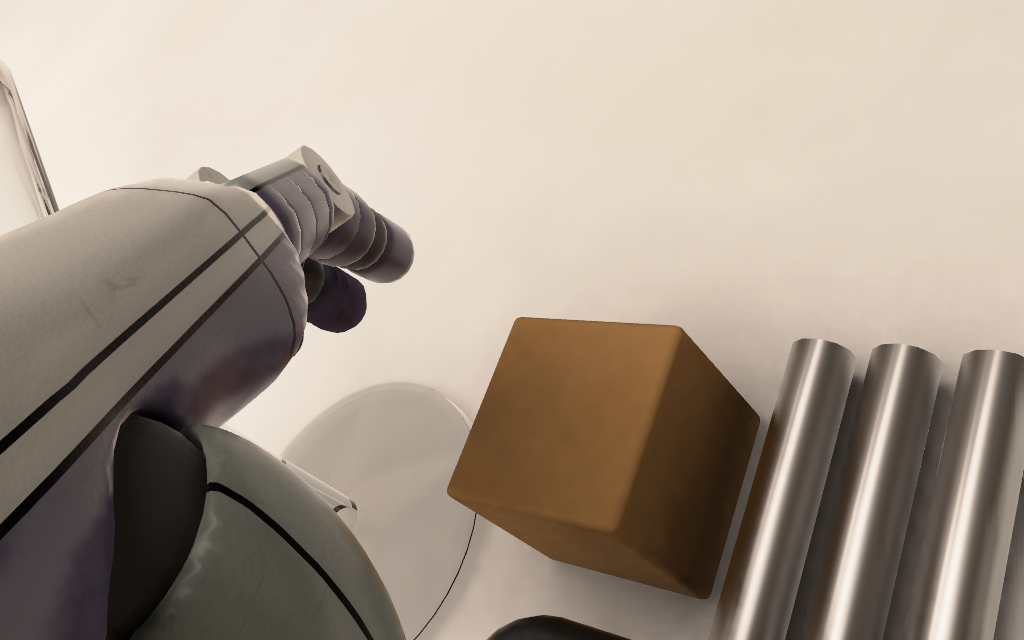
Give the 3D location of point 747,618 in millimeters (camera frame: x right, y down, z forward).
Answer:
(51, 64, 204)

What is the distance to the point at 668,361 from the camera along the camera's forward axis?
210 mm

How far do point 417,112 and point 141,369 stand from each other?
35.0cm

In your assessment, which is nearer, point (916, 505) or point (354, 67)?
point (916, 505)

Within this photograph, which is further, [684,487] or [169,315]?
[684,487]

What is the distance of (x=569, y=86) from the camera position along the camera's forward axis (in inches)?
14.44

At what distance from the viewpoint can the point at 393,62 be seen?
457 millimetres

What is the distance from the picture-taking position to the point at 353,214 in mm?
176

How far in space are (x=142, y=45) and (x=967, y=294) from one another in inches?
24.41

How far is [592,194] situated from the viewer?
12.90 inches

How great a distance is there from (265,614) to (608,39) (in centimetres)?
32.3

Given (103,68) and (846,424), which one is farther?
(103,68)

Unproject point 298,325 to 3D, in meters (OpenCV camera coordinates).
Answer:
(-0.026, 0.001, 0.117)

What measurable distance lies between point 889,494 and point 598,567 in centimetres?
7.6

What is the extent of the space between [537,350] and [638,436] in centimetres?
4.1

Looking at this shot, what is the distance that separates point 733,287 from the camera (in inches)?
10.75

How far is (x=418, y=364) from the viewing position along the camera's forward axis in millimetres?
334

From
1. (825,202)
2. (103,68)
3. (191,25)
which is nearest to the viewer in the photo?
(825,202)

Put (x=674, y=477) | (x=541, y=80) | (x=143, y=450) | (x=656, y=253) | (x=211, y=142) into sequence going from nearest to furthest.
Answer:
(x=143, y=450) → (x=674, y=477) → (x=656, y=253) → (x=541, y=80) → (x=211, y=142)

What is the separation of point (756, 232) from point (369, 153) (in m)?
0.21

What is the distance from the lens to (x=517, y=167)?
359 mm

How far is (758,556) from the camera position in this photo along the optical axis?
0.21 m

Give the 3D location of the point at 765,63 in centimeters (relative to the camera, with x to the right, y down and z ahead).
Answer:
(8.4, -8.5, 31.2)
